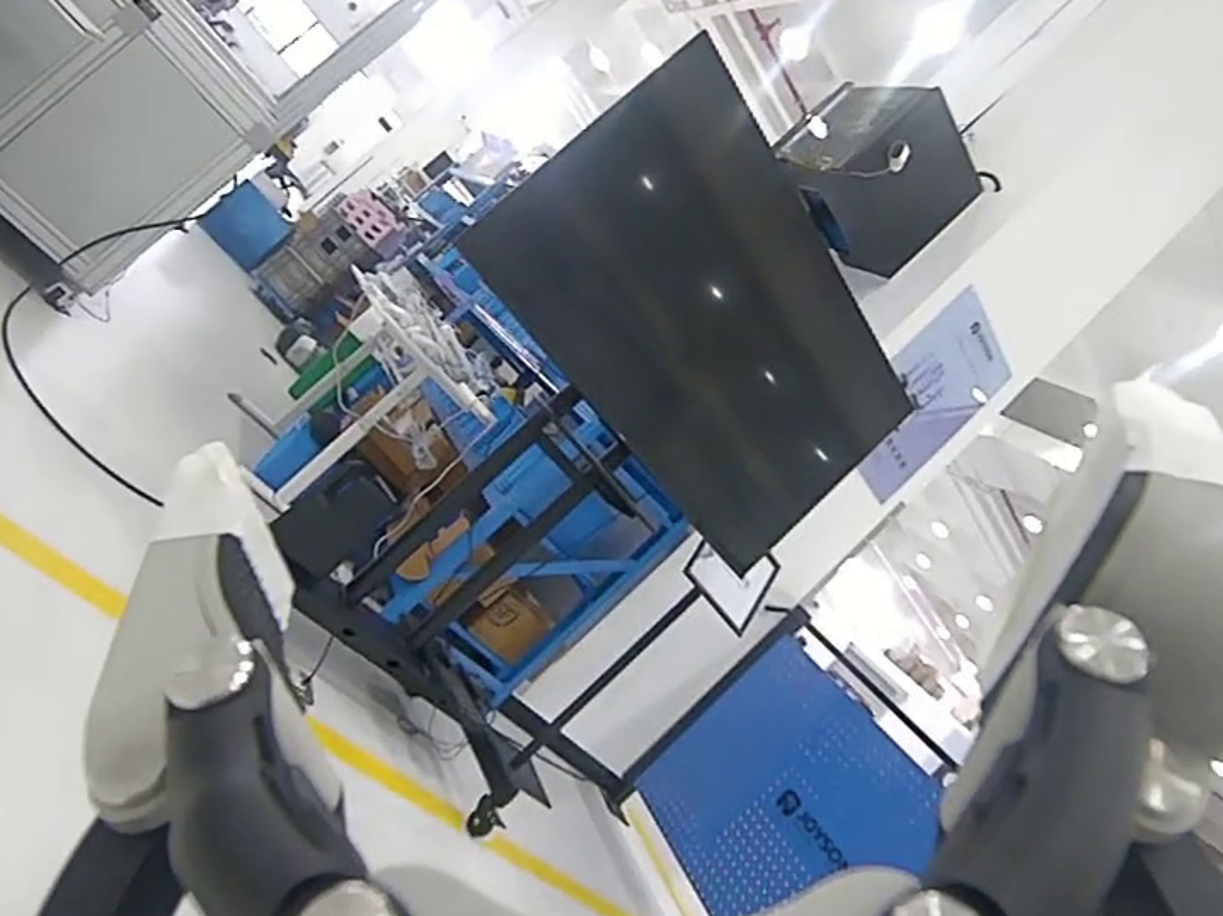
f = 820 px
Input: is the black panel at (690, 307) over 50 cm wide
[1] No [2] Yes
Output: 2
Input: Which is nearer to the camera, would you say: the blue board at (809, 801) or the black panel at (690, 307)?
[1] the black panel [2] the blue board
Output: 1
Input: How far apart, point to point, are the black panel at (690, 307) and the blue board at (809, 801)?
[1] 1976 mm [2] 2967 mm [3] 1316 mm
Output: 1
